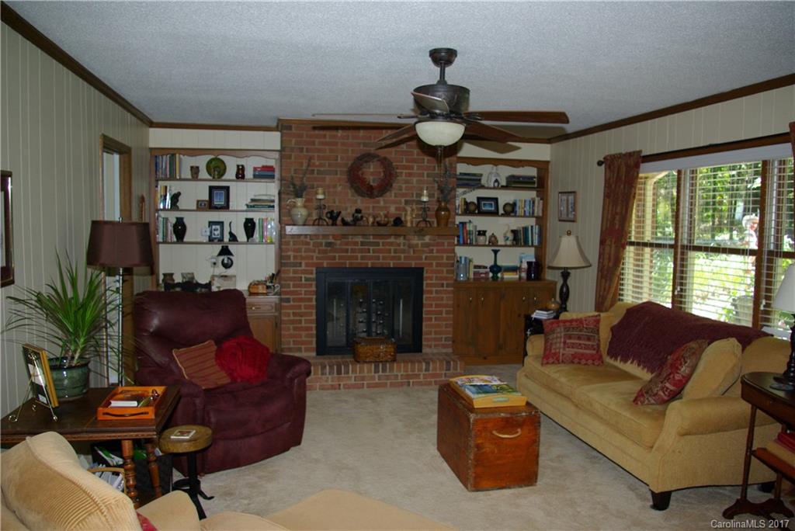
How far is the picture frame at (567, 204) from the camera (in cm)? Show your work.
Endpoints: (567, 191), (567, 222)
Physical size ≈ 32.6 cm
Size in pixels = 222 - 191 = 31 px
Focal length ≈ 600 px
Distance from the camera = focal length * physical size / size in pixels = 600 * 32.6 / 31 = 631.0 cm
